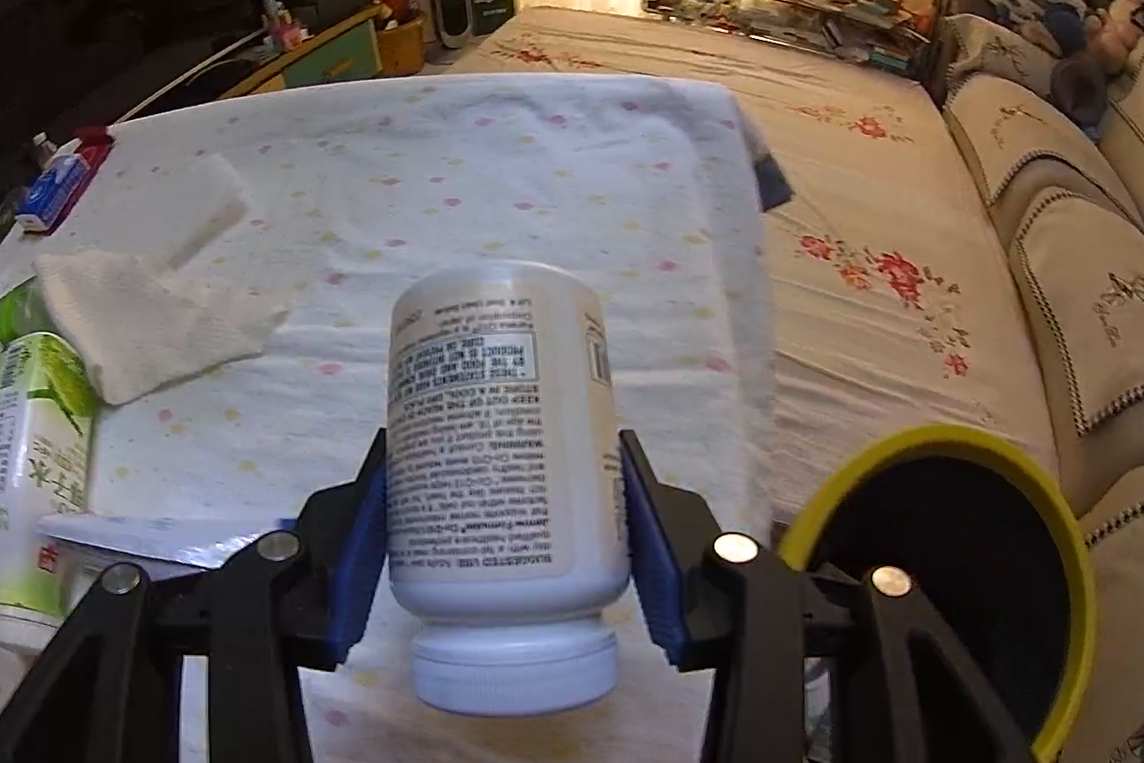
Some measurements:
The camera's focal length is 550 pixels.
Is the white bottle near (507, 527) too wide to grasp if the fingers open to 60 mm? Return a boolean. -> False
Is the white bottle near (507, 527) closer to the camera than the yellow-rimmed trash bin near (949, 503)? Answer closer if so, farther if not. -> Closer
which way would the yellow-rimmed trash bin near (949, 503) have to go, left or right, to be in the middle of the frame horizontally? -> Left
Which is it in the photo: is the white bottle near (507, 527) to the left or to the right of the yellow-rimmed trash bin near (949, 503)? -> Left
